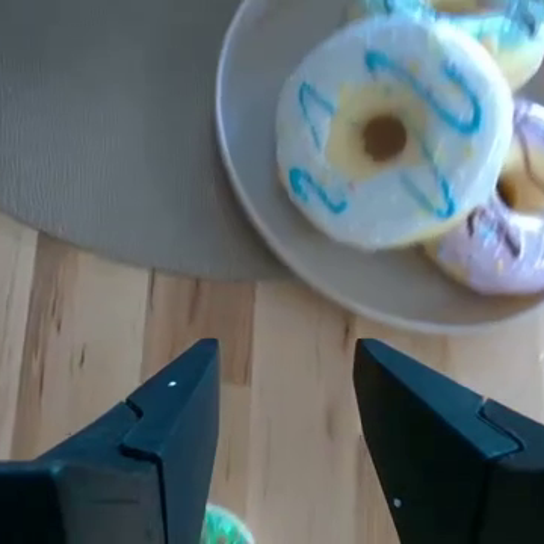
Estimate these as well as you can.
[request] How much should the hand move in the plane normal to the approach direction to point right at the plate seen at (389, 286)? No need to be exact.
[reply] 5 centimeters to the right and 2 centimeters down
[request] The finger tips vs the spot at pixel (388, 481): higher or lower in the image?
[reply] higher
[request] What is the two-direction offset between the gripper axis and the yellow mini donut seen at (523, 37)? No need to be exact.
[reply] 10 centimeters to the right and 8 centimeters up
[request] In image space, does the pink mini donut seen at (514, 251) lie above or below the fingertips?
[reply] above
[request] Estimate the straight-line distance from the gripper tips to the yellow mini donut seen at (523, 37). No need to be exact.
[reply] 17 centimeters
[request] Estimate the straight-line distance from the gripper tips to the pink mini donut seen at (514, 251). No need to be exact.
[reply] 13 centimeters
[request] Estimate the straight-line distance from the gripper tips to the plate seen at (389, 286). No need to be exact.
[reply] 11 centimeters
